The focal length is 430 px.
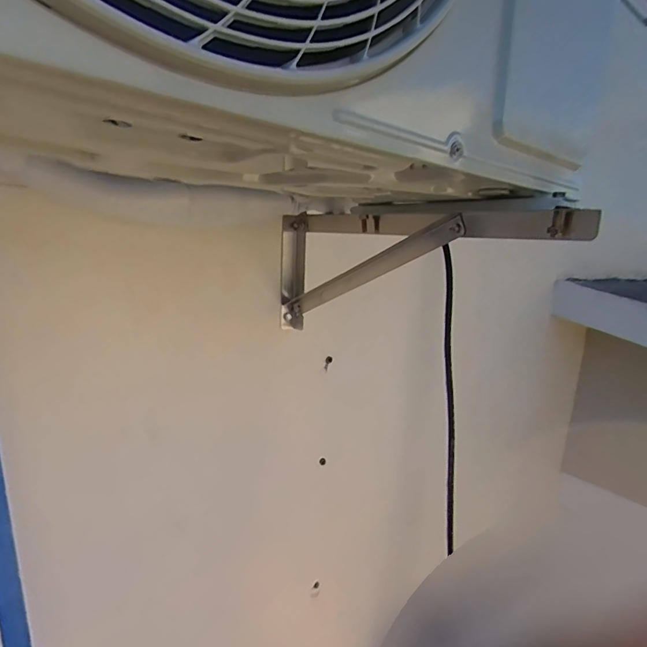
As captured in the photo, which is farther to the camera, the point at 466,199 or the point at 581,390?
the point at 581,390

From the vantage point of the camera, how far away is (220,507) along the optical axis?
88.6 centimetres

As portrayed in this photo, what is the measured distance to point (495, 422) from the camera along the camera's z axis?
1.842m

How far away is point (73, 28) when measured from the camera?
0.154m

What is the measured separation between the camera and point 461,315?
161.6 centimetres

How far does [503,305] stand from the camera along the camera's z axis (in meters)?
1.489

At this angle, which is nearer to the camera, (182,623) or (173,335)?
(173,335)

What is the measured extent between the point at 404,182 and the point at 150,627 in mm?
861

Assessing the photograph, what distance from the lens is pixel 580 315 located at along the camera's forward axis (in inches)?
51.37

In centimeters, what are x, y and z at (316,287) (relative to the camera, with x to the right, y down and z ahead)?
(-1.1, -5.8, 70.3)

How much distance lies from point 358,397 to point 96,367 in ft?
2.110

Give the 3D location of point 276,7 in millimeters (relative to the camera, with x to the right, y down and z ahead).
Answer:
(-21, -143, 194)

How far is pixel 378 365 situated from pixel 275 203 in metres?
0.598

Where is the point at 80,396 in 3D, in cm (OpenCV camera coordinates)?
(-37.8, 11.3, 66.5)

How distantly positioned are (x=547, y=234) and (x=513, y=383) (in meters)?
1.472

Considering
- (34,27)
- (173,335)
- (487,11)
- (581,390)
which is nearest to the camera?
(34,27)

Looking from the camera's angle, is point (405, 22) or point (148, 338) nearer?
point (405, 22)

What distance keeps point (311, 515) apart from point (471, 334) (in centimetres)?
96.4

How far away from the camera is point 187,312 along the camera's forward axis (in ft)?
2.243

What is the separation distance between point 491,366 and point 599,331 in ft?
1.580

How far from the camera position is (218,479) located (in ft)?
2.867

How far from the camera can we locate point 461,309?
1.597m

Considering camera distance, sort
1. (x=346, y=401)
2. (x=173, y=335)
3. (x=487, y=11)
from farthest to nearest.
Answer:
(x=346, y=401)
(x=173, y=335)
(x=487, y=11)
